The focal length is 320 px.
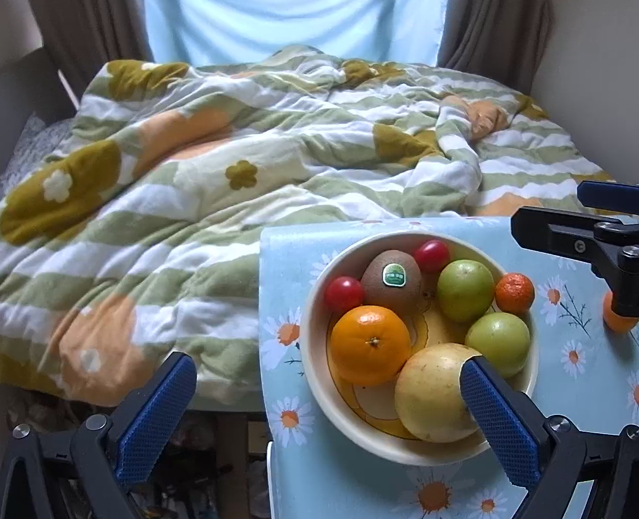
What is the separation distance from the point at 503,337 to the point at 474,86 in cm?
114.3

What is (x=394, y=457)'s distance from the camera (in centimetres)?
17.1

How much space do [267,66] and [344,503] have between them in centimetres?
116.0

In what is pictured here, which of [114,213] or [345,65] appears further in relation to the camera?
[345,65]

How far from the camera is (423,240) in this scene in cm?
27.8

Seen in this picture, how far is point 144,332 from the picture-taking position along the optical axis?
0.446 metres

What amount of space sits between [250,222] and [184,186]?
0.158 metres

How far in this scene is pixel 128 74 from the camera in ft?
2.181

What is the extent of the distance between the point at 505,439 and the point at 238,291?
0.423 m

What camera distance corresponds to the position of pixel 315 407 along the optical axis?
22.5 cm

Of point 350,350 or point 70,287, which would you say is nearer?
point 350,350

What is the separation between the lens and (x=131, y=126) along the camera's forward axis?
585 mm

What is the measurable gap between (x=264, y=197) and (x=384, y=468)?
0.522m

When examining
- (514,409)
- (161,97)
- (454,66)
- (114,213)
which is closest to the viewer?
(514,409)

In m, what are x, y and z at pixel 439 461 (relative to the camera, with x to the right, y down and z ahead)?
(0.079, 0.134, 0.167)

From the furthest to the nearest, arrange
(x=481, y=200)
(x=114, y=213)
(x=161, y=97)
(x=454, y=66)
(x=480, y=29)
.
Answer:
(x=454, y=66) > (x=480, y=29) > (x=161, y=97) > (x=481, y=200) > (x=114, y=213)

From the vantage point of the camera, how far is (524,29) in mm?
888

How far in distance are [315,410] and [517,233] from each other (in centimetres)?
18.9

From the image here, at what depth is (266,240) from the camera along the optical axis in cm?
31.9

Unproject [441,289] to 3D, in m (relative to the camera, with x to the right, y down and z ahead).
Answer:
(0.100, 0.025, 0.246)

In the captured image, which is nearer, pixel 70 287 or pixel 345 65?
pixel 70 287

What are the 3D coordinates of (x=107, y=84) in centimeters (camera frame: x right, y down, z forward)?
(-61.6, -50.8, 64.9)

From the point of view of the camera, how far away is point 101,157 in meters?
0.542
